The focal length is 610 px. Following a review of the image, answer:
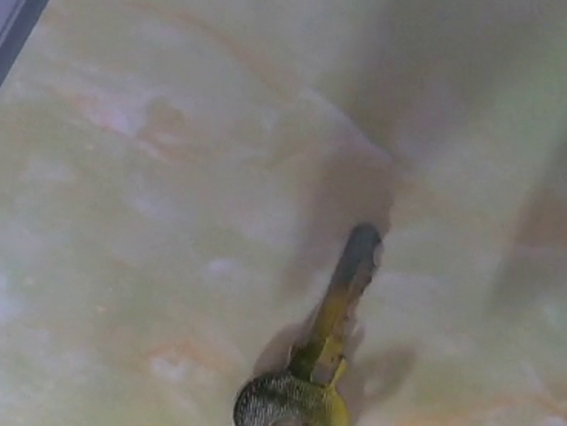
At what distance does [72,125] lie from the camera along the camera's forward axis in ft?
0.34

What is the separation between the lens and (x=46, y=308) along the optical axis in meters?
0.10

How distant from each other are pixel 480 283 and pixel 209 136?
0.170 feet

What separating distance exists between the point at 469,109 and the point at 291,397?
57 mm

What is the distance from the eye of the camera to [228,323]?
0.340 ft

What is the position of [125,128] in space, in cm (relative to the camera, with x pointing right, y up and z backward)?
(-2.7, 1.4, -10.3)

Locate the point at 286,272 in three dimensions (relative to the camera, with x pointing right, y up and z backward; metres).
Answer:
(0.000, -0.010, -0.103)

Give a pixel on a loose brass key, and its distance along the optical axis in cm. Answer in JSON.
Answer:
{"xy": [326, 340], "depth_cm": 10.3}

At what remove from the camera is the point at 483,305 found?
10.2 cm

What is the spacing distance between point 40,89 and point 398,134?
0.201ft

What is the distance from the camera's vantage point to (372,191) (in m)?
0.10

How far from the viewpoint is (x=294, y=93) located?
10.1 cm

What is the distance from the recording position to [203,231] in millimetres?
103

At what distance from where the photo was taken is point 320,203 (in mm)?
102
